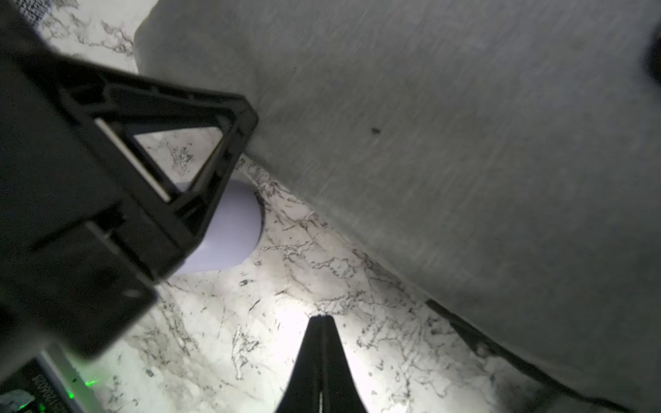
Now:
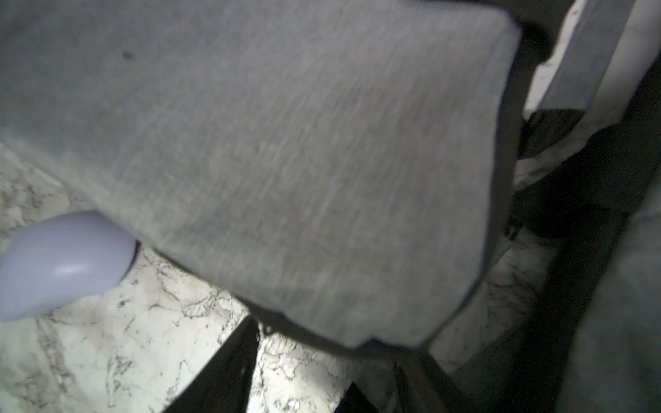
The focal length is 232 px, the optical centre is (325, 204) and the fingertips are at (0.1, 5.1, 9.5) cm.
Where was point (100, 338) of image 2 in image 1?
[222, 312]
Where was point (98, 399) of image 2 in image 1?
[225, 370]
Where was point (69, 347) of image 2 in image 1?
[188, 313]
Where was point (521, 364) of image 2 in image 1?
out of view
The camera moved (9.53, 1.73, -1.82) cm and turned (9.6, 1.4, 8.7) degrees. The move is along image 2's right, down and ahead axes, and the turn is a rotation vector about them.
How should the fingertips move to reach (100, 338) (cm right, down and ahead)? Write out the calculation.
In image 1: (222, 312)
Lens distortion: small
Corrected for the turn = (222, 312) rotated by (-9.6, -1.4, -8.7) degrees = (226, 383)
Shift in x = 226 - 100 = 126 px
Pixels from centre = 226 - 325 = -99 px
Depth = (focal length · move right - pixels from centre · move ahead) / shift = (232 · 9.53 - (-99) · (-1.82)) / 126 = (2210.96 - 180.18) / 126 = 2030.78 / 126 = 16.1 cm
Right of the camera ≈ -15.6 cm
Down from the camera ≈ 8.7 cm
Offset = (right, down, depth) - fingertips = (-15.6, 8.7, 16.1) - (0.1, 5.1, 9.5) = (-15.7, 3.6, 6.6) cm
Between the fingers? no
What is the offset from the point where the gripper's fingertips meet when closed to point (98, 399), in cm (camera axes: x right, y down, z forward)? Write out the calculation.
In image 1: (225, 370)
Lens distortion: small
Corrected for the turn = (225, 370) rotated by (-9.6, -1.4, -8.7) degrees = (236, 457)
Shift in x = 236 - 98 = 138 px
Pixels from centre = 236 - 325 = -89 px
Depth = (focal length · move right - pixels from centre · move ahead) / shift = (232 · 9.53 - (-89) · (-1.82)) / 138 = (2210.96 - 161.98) / 138 = 2048.98 / 138 = 14.8 cm
Right of the camera ≈ -14.5 cm
Down from the camera ≈ 11.7 cm
Offset = (right, down, depth) - fingertips = (-14.5, 11.7, 14.8) - (0.1, 5.1, 9.5) = (-14.6, 6.6, 5.3) cm
Between the fingers? no
